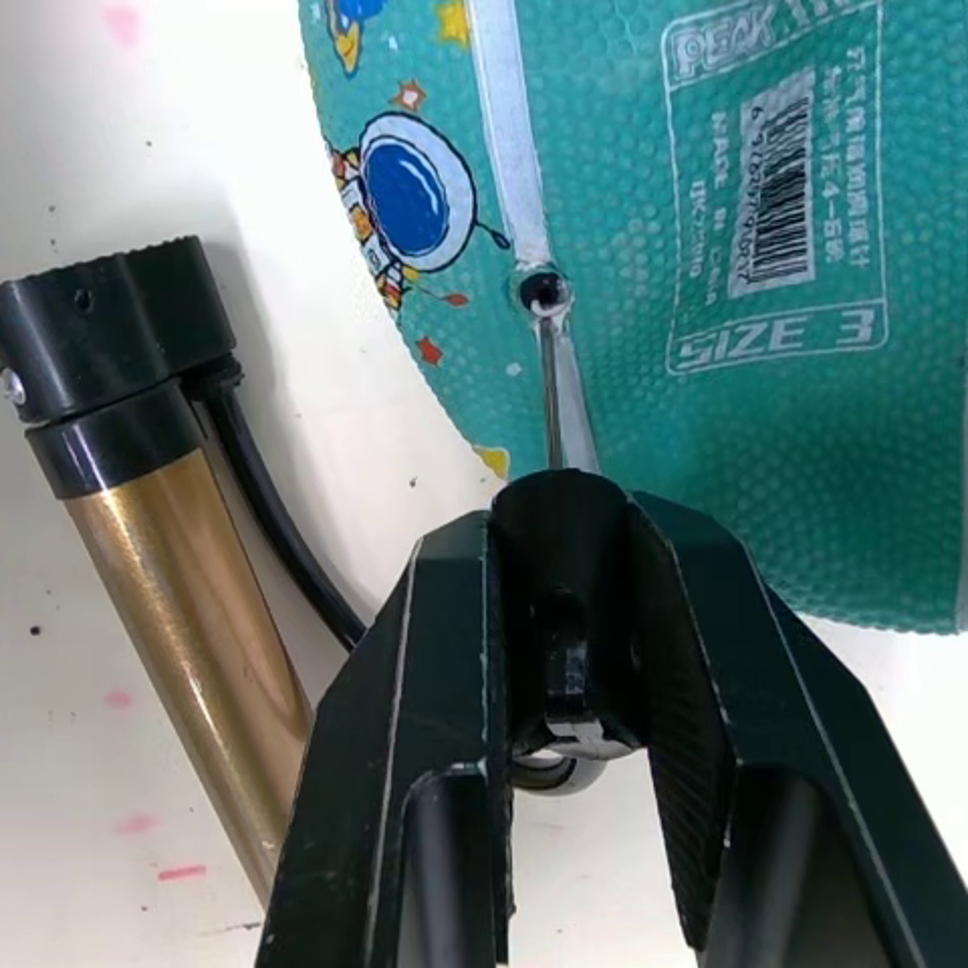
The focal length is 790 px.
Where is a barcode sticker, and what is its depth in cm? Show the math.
Location: (773, 253)
Endpoints: (771, 89), (771, 287)
Apparent size = 287 - 89 = 198 px
Actual size ≈ 2.6 cm
Distance from the camera = focal length · actual size / apparent size = 790 · 2.6 / 198 = 10.4 cm
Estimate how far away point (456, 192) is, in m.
0.11
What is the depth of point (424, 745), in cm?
6.1
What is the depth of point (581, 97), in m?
0.10
